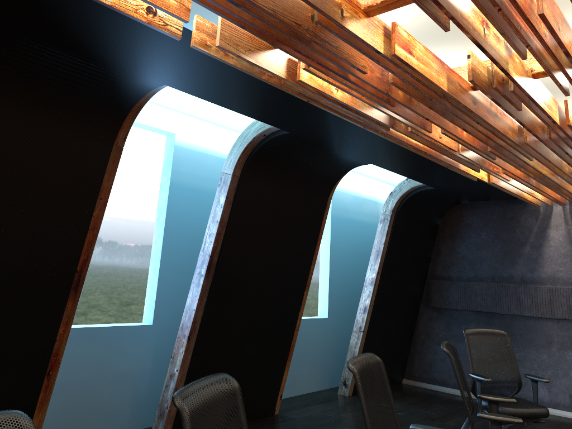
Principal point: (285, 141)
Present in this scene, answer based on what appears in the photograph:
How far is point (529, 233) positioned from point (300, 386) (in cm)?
422

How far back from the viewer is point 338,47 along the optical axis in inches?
111

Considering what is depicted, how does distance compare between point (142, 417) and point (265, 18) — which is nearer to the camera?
point (265, 18)

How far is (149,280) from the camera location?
18.7 feet

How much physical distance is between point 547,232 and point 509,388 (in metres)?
3.06

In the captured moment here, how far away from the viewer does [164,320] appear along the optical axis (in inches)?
221

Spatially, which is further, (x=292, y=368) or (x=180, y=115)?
(x=292, y=368)

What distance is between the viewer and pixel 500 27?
2.41 m

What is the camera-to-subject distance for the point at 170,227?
5.83 m

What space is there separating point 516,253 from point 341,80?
5.99 meters

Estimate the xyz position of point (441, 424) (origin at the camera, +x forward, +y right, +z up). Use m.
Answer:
(6.09, 1.93, -3.52)

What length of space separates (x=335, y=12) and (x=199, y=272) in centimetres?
349

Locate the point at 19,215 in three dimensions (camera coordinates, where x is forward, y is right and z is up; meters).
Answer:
(3.63, -1.97, -0.55)

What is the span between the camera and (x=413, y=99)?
12.0 feet

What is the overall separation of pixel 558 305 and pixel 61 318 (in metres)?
6.69

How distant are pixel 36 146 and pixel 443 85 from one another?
9.71 feet

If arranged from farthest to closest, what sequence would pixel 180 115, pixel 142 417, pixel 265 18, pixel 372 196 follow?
pixel 372 196, pixel 180 115, pixel 142 417, pixel 265 18

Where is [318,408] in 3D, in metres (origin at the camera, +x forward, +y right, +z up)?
(6.48, 0.43, -3.53)

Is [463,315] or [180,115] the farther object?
[463,315]

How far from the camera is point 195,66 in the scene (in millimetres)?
3401

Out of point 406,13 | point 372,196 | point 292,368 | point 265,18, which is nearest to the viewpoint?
point 265,18

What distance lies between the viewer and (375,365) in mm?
3071

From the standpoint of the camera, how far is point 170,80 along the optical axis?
3.67 meters
